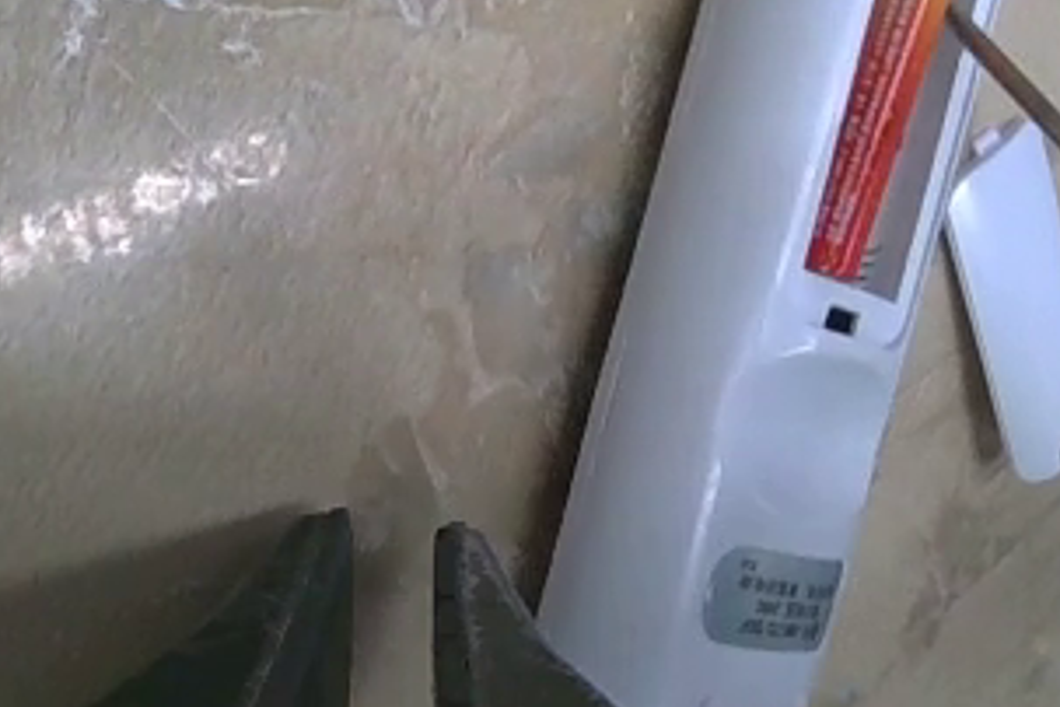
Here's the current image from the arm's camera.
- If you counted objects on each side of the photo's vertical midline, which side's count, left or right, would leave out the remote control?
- left
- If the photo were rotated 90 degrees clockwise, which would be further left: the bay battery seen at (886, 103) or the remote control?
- the remote control
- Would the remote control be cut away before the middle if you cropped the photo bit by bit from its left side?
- no
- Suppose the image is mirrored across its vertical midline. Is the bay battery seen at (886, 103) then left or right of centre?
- left
